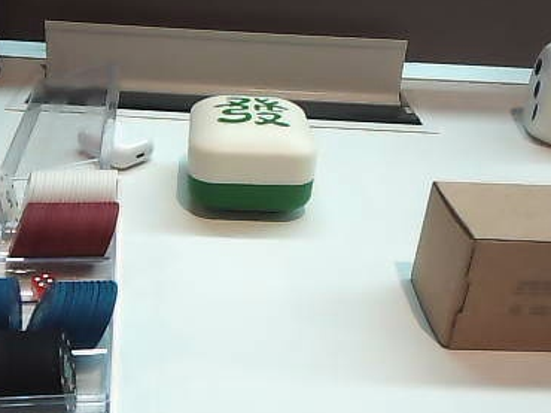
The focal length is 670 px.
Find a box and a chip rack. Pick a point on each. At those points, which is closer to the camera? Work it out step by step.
Box: pixel (524, 267), depth ≈ 33.2 cm
Chip rack: pixel (78, 103), depth ≈ 62.2 cm
Depths: 33.2 < 62.2
Closer to the camera: box
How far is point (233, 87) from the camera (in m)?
0.70
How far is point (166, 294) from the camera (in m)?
0.39
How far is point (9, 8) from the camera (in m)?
0.70
